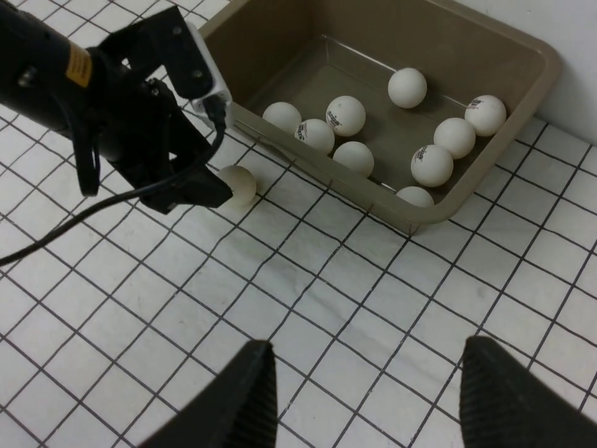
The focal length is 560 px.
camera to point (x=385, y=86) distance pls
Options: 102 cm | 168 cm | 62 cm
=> 62 cm
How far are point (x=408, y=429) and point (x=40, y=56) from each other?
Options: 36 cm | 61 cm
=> 36 cm
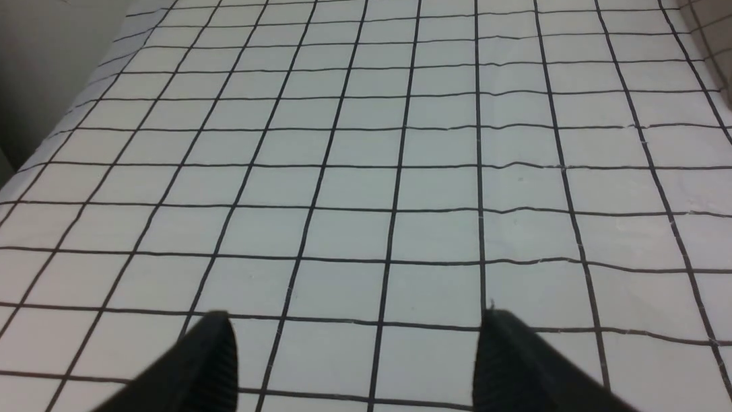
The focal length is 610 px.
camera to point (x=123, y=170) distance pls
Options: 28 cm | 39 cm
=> 39 cm
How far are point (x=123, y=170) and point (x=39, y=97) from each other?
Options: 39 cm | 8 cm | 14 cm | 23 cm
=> 39 cm
